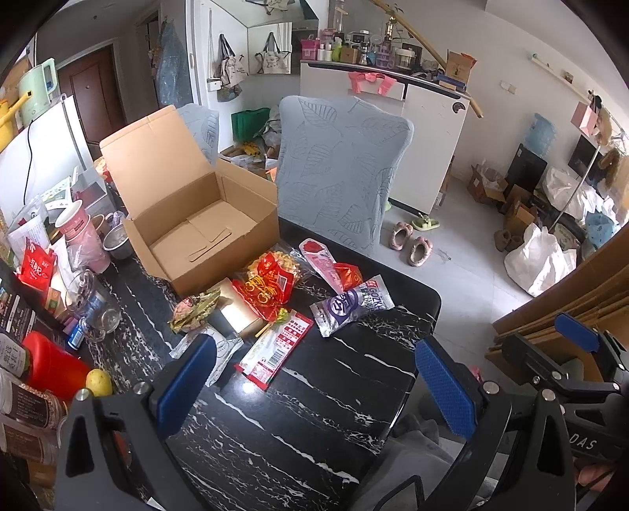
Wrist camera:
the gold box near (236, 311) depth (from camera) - 0.350 m
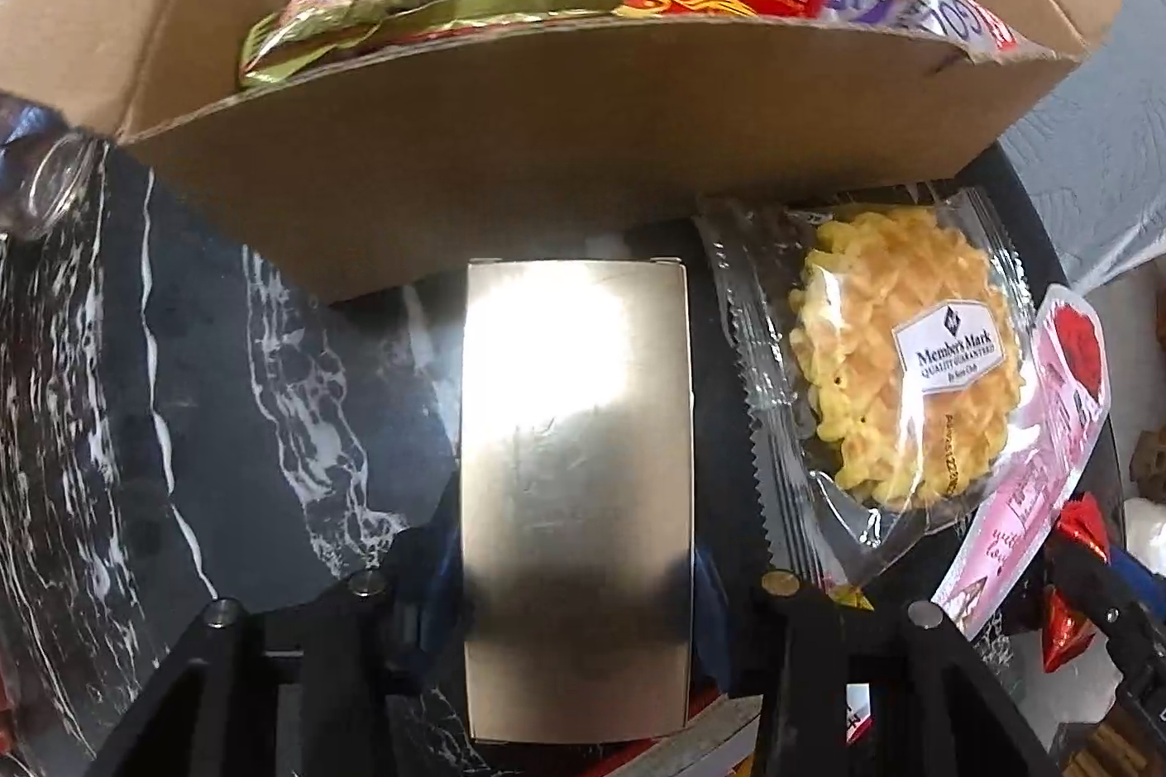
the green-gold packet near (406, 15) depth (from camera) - 0.098 m
